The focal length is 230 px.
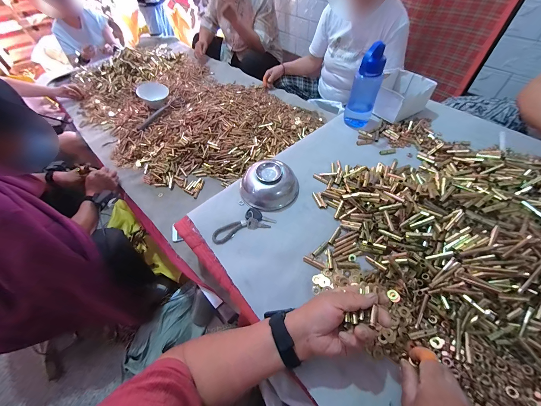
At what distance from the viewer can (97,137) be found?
1082 mm

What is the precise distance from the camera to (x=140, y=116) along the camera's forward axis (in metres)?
1.12

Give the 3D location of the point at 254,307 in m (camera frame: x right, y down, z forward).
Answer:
(-0.029, 0.185, 0.407)

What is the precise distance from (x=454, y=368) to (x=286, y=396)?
264 mm

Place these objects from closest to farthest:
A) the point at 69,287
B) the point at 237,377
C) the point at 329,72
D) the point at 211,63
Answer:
the point at 237,377 → the point at 69,287 → the point at 329,72 → the point at 211,63

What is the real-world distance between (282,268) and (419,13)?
62.61 inches

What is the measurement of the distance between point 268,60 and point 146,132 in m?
1.01

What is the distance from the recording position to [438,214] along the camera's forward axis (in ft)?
1.41

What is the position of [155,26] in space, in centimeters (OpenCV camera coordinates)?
(-104.5, -160.6, 209.3)

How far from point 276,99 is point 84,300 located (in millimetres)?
1159

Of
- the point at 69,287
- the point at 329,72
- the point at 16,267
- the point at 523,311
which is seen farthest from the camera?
the point at 329,72

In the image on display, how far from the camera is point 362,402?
0.33 meters

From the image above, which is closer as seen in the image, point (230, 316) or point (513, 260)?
point (513, 260)

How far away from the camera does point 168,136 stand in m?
1.00

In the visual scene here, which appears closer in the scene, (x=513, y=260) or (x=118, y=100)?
(x=513, y=260)

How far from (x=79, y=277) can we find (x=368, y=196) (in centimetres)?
90.5

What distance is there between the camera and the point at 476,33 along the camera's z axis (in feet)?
3.65

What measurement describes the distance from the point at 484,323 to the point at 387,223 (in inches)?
8.14

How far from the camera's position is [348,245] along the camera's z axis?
1.542 ft

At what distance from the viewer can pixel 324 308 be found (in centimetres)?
31.2

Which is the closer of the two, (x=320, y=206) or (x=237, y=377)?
(x=237, y=377)

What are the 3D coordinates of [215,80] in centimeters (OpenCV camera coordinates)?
(-32.7, -72.6, 136.7)

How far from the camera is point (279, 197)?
53.4 cm
